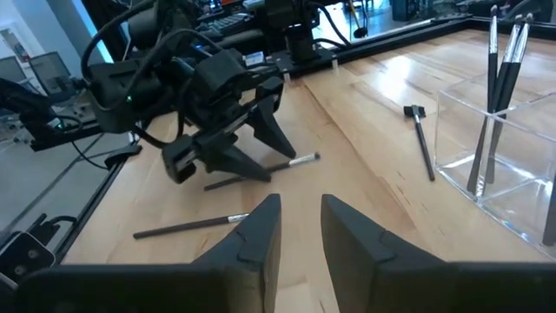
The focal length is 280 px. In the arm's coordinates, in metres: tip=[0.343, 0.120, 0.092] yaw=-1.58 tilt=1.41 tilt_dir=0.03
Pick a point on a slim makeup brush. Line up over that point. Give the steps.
Slim makeup brush: at (491, 87)
Going straight down, the gripper lands: below the picture
Gap right in the picture ≈ 0.161 m
Gap up in the picture ≈ 0.139 m
Picture right, in the arm's axes = (cos(yaw), sin(yaw)) = (cos(-1.58), sin(-1.58)) = (-0.009, -1.000)
Picture up, in the arm's axes = (-sin(yaw), cos(yaw)) = (1.000, -0.009)
Move = gap right · picture right + gap up · picture up = 0.161 · (-0.009, -1.000) + 0.139 · (1.000, -0.009) = (0.138, -0.162) m
Target = tip + move = (0.343, 0.120) + (0.138, -0.162) = (0.481, -0.042) m
Distance to move = √(0.138² + (-0.162)²) = 0.213 m
Lined up already (within 0.02 m)? 0.213 ≥ 0.02, so no
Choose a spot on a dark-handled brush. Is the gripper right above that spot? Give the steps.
Dark-handled brush: at (413, 111)
Going straight down, the gripper lands: below the picture
Gap right in the picture ≈ 0.146 m
Gap up in the picture ≈ 0.253 m
Picture right, in the arm's axes = (cos(yaw), sin(yaw)) = (cos(-1.58), sin(-1.58)) = (-0.009, -1.000)
Picture up, in the arm's axes = (-sin(yaw), cos(yaw)) = (1.000, -0.009)
Move = gap right · picture right + gap up · picture up = 0.146 · (-0.009, -1.000) + 0.253 · (1.000, -0.009) = (0.252, -0.148) m
Target = tip + move = (0.343, 0.120) + (0.252, -0.148) = (0.595, -0.028) m
Distance to move = √(0.252² + (-0.148)²) = 0.292 m
Lined up (within 0.02 m)? 0.292 ≥ 0.02, so no
